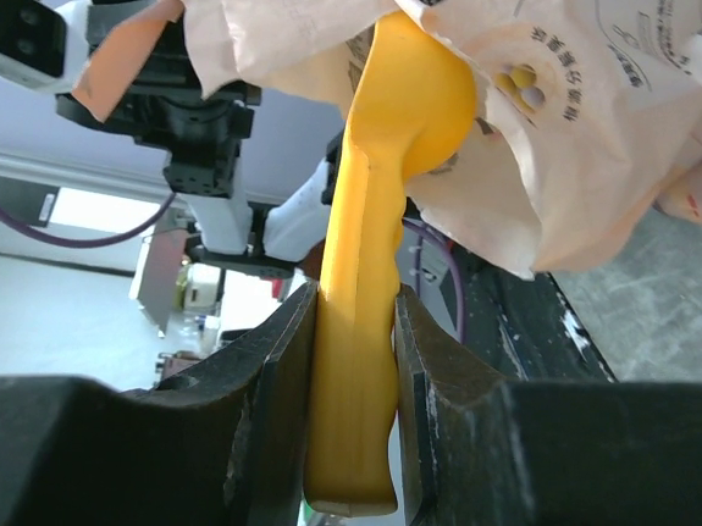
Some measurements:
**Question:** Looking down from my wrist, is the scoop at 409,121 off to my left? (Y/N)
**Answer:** N.

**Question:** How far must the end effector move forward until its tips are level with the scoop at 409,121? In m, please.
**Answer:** Approx. 0.055 m.

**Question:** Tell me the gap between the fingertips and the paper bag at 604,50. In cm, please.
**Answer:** Approx. 12.1 cm.

